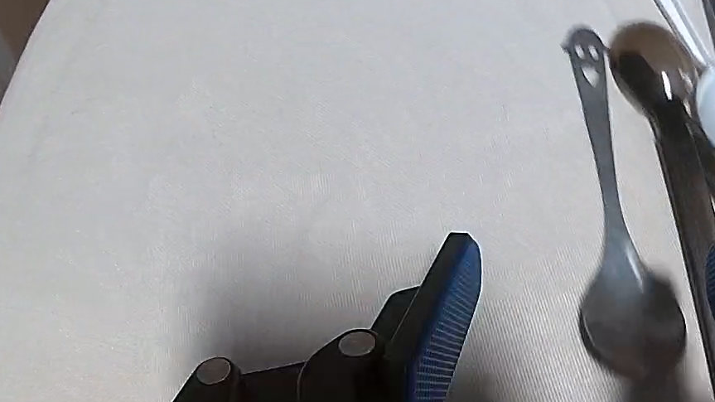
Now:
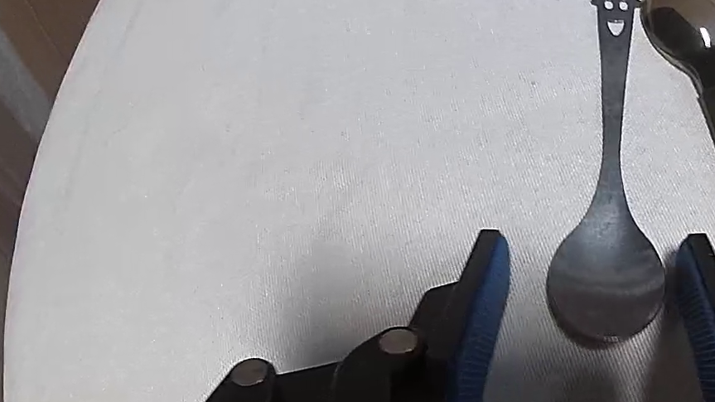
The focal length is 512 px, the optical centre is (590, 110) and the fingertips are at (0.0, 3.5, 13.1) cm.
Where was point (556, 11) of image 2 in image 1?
[532, 42]
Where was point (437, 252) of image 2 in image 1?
[407, 269]
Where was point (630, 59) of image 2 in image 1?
[597, 99]
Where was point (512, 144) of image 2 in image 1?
[483, 169]
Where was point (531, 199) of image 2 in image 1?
[498, 225]
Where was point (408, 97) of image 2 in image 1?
[387, 112]
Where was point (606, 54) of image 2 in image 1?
[576, 92]
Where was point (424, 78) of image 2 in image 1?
[403, 95]
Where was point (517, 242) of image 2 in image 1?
[484, 256]
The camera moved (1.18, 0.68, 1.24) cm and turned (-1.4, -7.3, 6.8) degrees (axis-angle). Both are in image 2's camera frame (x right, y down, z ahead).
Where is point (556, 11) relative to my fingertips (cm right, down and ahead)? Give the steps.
Match in image 1: (532, 42)
Lens distortion: small
With the camera's turn undone = (532, 42) rotated by (1.4, 7.3, -6.8) degrees = (589, 33)
Parallax in x = 589 - 556 = 33 px
Pixels from centre = 589 - 590 = -1 px
Depth = (focal length * move right - pixels from centre * move ahead) / parallax = (512 * 1.18 - (-1) * 1.24) / 33 = (604.16 - (-1.24)) / 33 = 605.4 / 33 = 18.3 cm
Right of the camera = (x - centre x) * depth / focal length = (556 - 590) * 18.3 / 512 = -1.2 cm
Down from the camera = (y - centre y) * depth / focal length = (11 - 110) * 18.3 / 512 = -3.5 cm
Offset = (right, down, depth) - fingertips = (-1.2, -3.5, 18.3) - (0.0, 3.5, 13.1) = (-1.2, -7.0, 5.2) cm
Between the fingers? no
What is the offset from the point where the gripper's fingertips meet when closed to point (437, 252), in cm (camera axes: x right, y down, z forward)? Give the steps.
Match in image 1: (407, 269)
Lens distortion: large, but it has little effect on this depth
With the camera's turn undone = (407, 269) rotated by (1.4, 7.3, -6.8) degrees = (497, 266)
Parallax in x = 497 - 437 = 60 px
Pixels from centre = 497 - 590 = -93 px
Depth = (focal length * move right - pixels from centre * move ahead) / parallax = (512 * 1.18 - (-93) * 1.24) / 60 = (604.16 - (-115.32)) / 60 = 719.48 / 60 = 12.0 cm
Right of the camera: about -3.8 cm
Down from the camera: about 3.5 cm
Offset = (right, down, depth) - fingertips = (-3.8, 3.5, 12.0) - (0.0, 3.5, 13.1) = (-3.8, 0.0, -1.1) cm
Between the fingers? maybe
